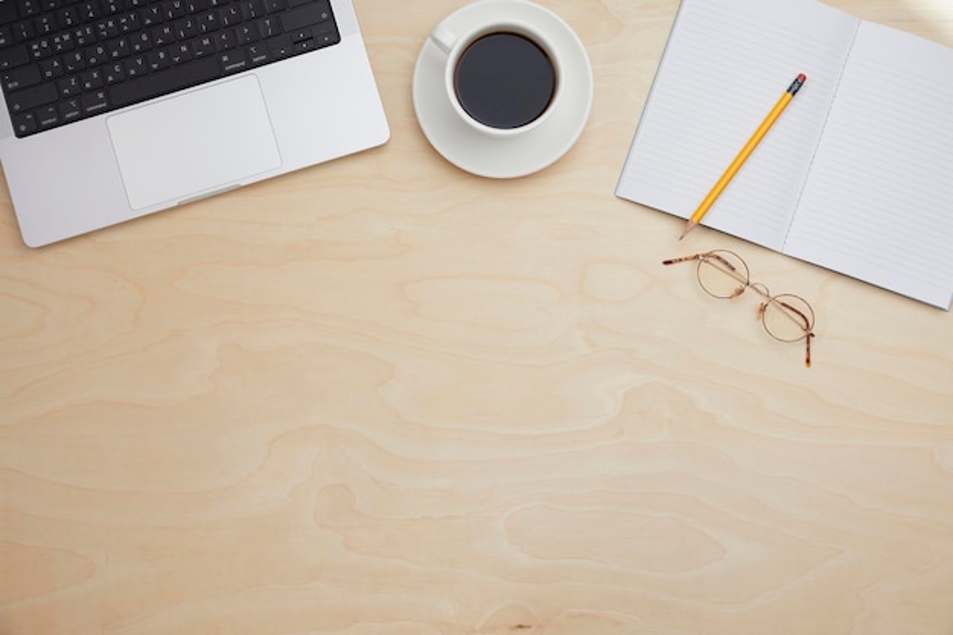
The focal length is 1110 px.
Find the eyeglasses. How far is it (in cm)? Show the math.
Pixel: (771, 311)
Opposite edges: (675, 258), (813, 337)
Apparent span = √((813 - 675)² + (337 - 258)²) = 159 px
True span ≈ 13.3 cm
Distance from the camera = focal length · true span / apparent span = 1110 · 13.3 / 159 = 92.8 cm
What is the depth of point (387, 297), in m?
0.925
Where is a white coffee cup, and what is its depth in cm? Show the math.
Pixel: (500, 75)
Opposite edges: (433, 31), (553, 110)
Apparent span = √((553 - 433)² + (110 - 31)²) = 144 px
True span ≈ 11.5 cm
Distance from the camera = focal length · true span / apparent span = 1110 · 11.5 / 144 = 88.6 cm
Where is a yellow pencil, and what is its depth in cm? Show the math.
Pixel: (743, 154)
Opposite edges: (679, 239), (804, 75)
Apparent span = √((804 - 679)² + (239 - 75)²) = 206 px
True span ≈ 17.0 cm
Distance from the camera = focal length · true span / apparent span = 1110 · 17.0 / 206 = 91.6 cm
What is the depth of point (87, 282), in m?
0.921
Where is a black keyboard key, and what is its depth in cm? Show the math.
Pixel: (163, 82)
Opposite edges: (111, 98), (218, 66)
Apparent span = √((218 - 111)² + (98 - 66)²) = 112 px
True span ≈ 9.0 cm
Distance from the camera = focal length · true span / apparent span = 1110 · 9.0 / 112 = 89.2 cm
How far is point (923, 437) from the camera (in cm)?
92.8
